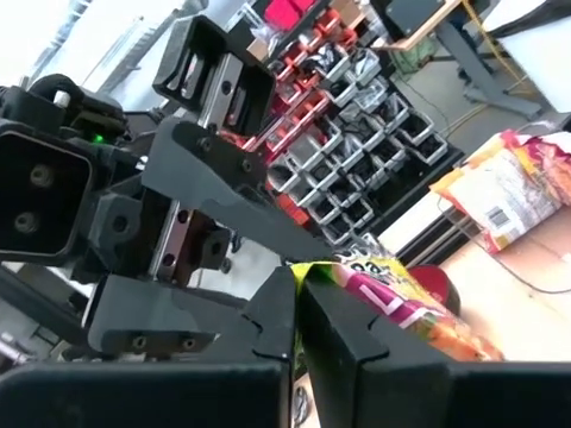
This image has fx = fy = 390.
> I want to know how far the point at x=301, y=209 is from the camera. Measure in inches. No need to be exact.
99 inches.
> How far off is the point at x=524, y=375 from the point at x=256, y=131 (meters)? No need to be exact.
0.17 meters.
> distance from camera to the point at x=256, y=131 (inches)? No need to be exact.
8 inches.
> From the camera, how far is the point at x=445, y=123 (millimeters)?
2700 millimeters.
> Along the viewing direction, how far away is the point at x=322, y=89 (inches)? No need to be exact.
81 inches.
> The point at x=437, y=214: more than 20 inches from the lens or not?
Yes.
